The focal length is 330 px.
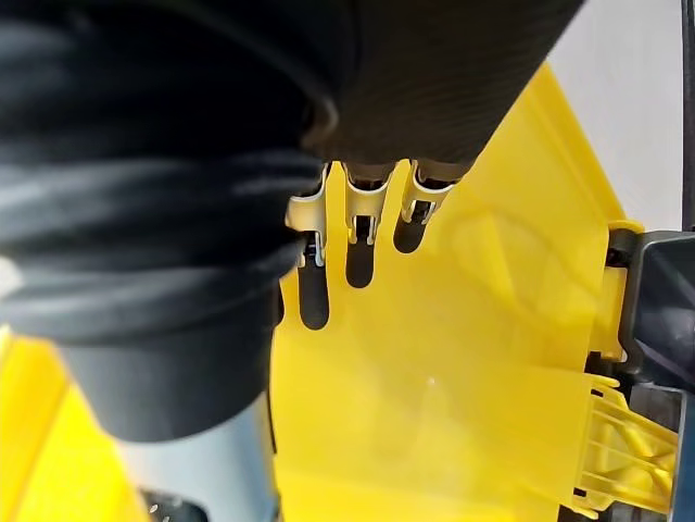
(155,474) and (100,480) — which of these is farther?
(100,480)

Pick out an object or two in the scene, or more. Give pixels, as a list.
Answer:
- yellow lid [456, 327]
- large trash can [656, 311]

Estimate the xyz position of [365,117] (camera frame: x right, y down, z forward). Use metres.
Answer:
(0.005, -0.031, 0.065)

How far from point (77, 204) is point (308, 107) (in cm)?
3.5

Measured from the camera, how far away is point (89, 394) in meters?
0.05

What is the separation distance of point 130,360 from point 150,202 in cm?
2.5

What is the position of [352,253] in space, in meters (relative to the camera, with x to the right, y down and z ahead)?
(0.007, -0.011, 0.171)

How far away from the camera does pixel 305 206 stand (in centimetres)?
12.7

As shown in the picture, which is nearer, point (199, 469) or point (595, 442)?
point (199, 469)

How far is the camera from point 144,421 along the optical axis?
54 mm

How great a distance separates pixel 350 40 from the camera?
4.5 cm

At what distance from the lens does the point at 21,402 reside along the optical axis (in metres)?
0.12

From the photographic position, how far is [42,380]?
4.93 inches

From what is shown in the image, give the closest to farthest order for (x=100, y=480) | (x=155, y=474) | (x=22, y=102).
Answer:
(x=22, y=102), (x=155, y=474), (x=100, y=480)

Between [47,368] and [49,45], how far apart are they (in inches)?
5.43

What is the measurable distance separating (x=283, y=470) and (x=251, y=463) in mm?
117

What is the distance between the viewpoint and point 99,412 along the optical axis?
0.05m

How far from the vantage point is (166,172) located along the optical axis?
4.2 centimetres
